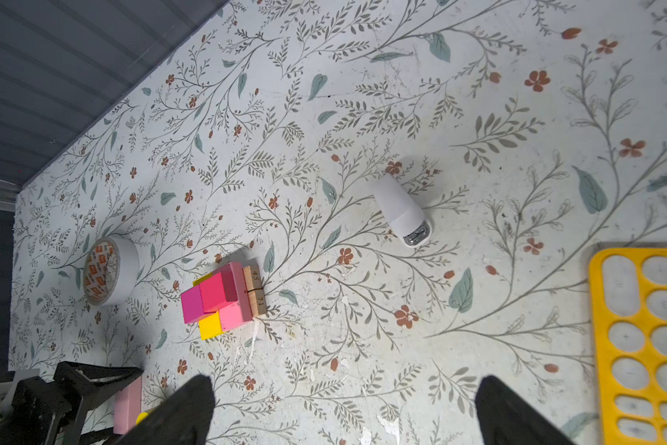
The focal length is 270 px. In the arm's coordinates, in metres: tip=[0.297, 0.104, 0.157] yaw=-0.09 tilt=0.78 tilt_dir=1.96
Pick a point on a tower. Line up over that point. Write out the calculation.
Tower: at (221, 299)
Going straight down, the gripper lands at: (415, 335)
Gap right in the image ~ -0.172 m
Gap up in the image ~ 0.028 m
Image right, in the arm's axes = (cos(yaw), sin(yaw)) = (cos(-0.09), sin(-0.09)) = (0.996, -0.090)
Image up, in the arm's axes = (-sin(yaw), cos(yaw)) = (0.090, 0.996)
Move = gap right * image right + gap up * image up = -0.172 * (0.996, -0.090) + 0.028 * (0.090, 0.996) = (-0.169, 0.043) m
Target = tip + move = (0.297, 0.104) + (-0.169, 0.043) = (0.128, 0.147) m
Distance to move = sqrt((-0.169)**2 + 0.043**2) = 0.174 m
Already lined up (within 0.02 m)? 0.174 >= 0.02, so no
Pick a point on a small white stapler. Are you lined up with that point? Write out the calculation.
Small white stapler: at (402, 210)
Going straight down, the gripper lands at: (415, 335)
Gap right in the image ~ 0.003 m
Gap up in the image ~ 0.088 m
Image right, in the arm's axes = (cos(yaw), sin(yaw)) = (cos(-0.09), sin(-0.09)) = (0.996, -0.090)
Image up, in the arm's axes = (-sin(yaw), cos(yaw)) = (0.090, 0.996)
Move = gap right * image right + gap up * image up = 0.003 * (0.996, -0.090) + 0.088 * (0.090, 0.996) = (0.011, 0.087) m
Target = tip + move = (0.297, 0.104) + (0.011, 0.087) = (0.308, 0.191) m
Distance to move = sqrt(0.011**2 + 0.087**2) = 0.088 m
Lined up (within 0.02 m)? 0.088 >= 0.02, so no
